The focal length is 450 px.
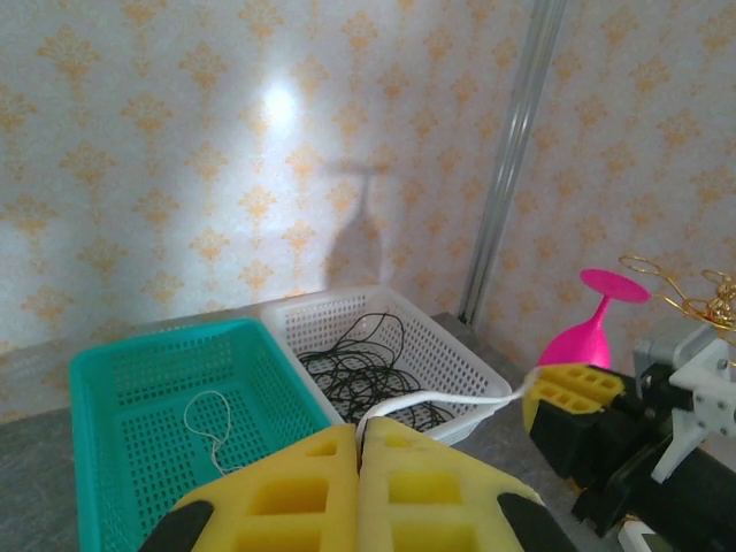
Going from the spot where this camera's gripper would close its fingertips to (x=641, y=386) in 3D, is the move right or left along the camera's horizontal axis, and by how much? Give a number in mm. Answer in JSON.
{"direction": "right", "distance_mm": 152}

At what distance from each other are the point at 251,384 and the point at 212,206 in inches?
10.94

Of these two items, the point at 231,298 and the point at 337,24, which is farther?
the point at 231,298

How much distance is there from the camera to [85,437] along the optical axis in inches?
19.12

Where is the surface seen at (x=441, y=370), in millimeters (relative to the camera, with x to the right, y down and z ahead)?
(129, 154, 743)

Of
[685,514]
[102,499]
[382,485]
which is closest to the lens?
[382,485]

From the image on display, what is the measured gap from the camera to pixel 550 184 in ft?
2.692

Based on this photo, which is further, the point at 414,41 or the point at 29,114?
the point at 414,41

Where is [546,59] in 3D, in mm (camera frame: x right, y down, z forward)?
(321, -380, 782)

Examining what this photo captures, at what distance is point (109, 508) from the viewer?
463 mm

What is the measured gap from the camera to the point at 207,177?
24.70 inches

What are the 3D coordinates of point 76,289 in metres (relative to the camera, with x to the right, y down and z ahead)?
(-0.388, 0.016, 0.609)

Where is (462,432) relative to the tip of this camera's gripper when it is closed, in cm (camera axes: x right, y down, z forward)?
(14.3, 19.0, 55.6)

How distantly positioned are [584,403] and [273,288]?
563 mm

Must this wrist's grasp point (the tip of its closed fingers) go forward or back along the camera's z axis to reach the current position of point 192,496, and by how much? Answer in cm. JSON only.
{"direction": "back", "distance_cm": 2.9}

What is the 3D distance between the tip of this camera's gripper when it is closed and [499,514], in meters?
0.039

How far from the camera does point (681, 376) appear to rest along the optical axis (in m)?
0.226

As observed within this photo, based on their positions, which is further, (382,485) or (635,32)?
(635,32)

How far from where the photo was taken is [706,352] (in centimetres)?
23.4

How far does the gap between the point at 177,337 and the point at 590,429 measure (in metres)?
0.565

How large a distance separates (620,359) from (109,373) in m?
0.793

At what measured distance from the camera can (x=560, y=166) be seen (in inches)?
31.38

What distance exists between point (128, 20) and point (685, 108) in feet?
2.377

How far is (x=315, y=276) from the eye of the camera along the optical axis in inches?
31.52

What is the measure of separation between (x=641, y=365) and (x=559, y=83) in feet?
2.238

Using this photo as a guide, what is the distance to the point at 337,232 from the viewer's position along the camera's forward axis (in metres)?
0.781

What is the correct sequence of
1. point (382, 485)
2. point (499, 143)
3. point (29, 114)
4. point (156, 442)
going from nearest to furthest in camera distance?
point (382, 485) < point (29, 114) < point (156, 442) < point (499, 143)
